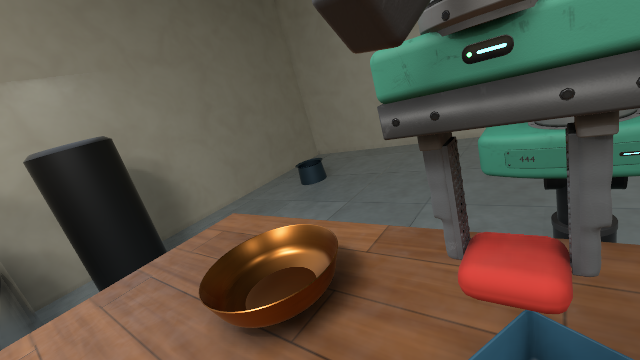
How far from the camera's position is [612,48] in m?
0.102

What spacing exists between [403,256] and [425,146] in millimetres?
441

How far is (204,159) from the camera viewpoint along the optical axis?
410.5cm

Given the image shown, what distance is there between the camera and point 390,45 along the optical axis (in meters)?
0.084

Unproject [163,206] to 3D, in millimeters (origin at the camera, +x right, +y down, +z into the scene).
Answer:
(-1962, 332, 3671)

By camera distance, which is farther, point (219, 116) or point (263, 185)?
point (263, 185)

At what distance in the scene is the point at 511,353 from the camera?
30.0cm

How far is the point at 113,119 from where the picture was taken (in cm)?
328.9

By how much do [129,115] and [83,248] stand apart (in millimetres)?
1630

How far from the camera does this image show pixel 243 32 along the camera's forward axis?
15.323ft

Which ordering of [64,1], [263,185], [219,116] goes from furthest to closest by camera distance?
[263,185] > [219,116] > [64,1]

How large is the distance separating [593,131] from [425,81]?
0.071 m

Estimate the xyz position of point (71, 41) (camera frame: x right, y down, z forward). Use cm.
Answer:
(-256.9, -143.2, 302.7)

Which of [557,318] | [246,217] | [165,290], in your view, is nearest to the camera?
[557,318]

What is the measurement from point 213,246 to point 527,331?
2.514 feet

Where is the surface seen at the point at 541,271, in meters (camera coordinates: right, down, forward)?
(0.106, 0.044, 0.140)

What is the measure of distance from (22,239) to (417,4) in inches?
152.73

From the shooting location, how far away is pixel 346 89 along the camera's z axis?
16.505ft

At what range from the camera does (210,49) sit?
422.3 cm

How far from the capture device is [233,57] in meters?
4.515

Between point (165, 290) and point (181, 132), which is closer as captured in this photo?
point (165, 290)

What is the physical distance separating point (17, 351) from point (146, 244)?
2.348 meters

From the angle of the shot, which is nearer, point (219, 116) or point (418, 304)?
point (418, 304)
